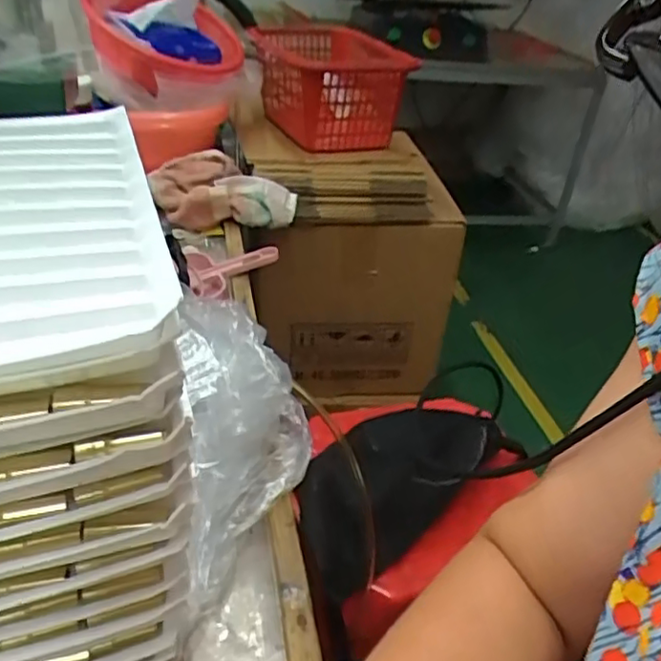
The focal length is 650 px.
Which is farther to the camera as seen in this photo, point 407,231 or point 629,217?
point 629,217

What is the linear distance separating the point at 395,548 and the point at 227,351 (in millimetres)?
305

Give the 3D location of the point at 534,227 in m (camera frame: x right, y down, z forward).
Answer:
(0.710, -0.358, 2.254)

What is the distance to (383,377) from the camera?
1.08 m

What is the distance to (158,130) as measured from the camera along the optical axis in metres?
0.82

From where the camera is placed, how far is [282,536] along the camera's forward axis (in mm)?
454

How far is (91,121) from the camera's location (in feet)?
1.55

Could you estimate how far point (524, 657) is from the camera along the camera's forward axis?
0.31 meters

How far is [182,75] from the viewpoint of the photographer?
0.83 m

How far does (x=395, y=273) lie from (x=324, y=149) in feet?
0.69

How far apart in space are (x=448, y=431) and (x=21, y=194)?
51.4 centimetres

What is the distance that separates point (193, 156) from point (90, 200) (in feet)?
1.56

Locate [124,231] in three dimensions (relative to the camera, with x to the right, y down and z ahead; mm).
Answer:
(-111, -53, 350)

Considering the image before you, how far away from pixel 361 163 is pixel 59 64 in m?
0.51

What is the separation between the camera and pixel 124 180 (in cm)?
40.2

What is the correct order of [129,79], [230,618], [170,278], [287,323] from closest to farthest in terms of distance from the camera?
1. [170,278]
2. [230,618]
3. [129,79]
4. [287,323]

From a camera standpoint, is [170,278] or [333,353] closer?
[170,278]

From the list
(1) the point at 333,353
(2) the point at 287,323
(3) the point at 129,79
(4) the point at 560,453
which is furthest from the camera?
(1) the point at 333,353

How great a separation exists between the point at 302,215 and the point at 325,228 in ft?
0.12

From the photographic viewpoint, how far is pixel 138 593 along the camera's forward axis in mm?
337

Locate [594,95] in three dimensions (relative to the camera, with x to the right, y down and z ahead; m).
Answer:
(0.871, -0.773, 2.135)

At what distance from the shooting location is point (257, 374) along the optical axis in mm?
482

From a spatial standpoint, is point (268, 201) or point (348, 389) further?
point (348, 389)
